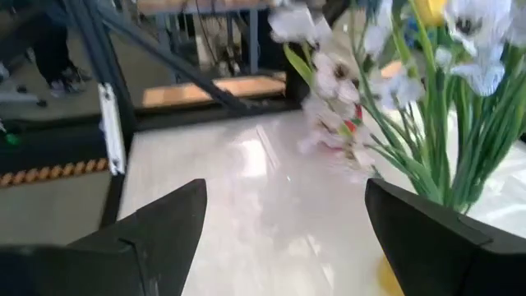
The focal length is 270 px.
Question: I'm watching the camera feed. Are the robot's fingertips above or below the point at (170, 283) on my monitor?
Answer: In the image, the robot's fingertips are above the point at (170, 283).

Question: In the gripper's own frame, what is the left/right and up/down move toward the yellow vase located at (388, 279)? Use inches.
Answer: The in-plane displacement from the gripper axis to the yellow vase located at (388, 279) amounts to 5.0 inches right and 7.2 inches down.

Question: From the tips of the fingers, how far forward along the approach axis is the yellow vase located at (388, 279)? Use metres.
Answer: The yellow vase located at (388, 279) is 0.126 metres ahead.

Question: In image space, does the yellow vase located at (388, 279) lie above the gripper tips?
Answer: No.

